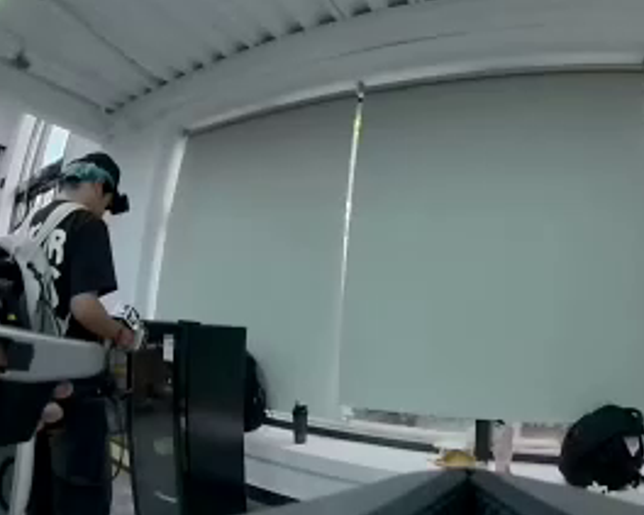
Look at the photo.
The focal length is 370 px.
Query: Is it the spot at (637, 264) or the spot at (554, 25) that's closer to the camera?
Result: spot at (637, 264)
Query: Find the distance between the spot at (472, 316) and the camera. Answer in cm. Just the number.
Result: 171
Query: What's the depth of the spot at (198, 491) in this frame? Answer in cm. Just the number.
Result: 152
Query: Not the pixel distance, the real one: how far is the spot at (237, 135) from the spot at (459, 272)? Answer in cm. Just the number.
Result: 209
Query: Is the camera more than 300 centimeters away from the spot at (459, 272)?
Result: No.
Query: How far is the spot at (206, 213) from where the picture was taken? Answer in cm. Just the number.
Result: 302
